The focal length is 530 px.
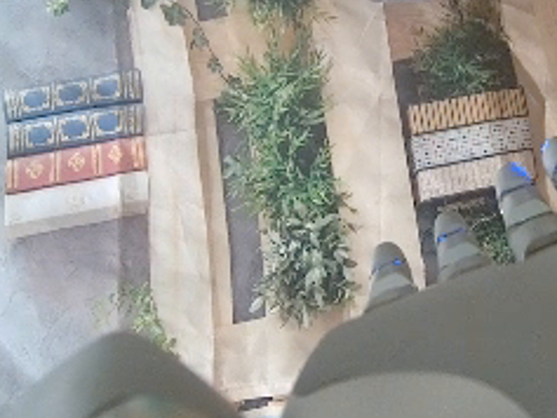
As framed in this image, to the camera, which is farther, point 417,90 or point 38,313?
point 38,313

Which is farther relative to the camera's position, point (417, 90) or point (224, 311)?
point (224, 311)

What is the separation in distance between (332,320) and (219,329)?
10.8 centimetres

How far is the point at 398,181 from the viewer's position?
1.669 feet

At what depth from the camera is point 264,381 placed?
542mm

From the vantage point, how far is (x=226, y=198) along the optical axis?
570mm

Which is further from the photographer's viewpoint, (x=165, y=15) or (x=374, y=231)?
(x=165, y=15)

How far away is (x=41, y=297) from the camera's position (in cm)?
62.0

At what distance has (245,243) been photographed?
0.564 meters

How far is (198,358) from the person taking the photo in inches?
22.29

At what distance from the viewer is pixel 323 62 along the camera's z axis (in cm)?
52.8

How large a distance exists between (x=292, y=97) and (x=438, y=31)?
6.21 inches

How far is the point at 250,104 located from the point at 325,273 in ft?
0.566

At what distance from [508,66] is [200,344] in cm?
38.5

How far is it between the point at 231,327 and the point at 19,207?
0.789 ft

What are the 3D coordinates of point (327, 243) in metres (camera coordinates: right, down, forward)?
(0.051, 0.031, 0.538)

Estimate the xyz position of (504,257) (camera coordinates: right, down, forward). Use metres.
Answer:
(0.210, 0.046, 0.473)

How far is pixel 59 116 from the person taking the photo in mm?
624

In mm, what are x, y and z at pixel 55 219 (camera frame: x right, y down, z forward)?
(-204, 4, 620)

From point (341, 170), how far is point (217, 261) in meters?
0.146

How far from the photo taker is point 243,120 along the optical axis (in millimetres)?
563
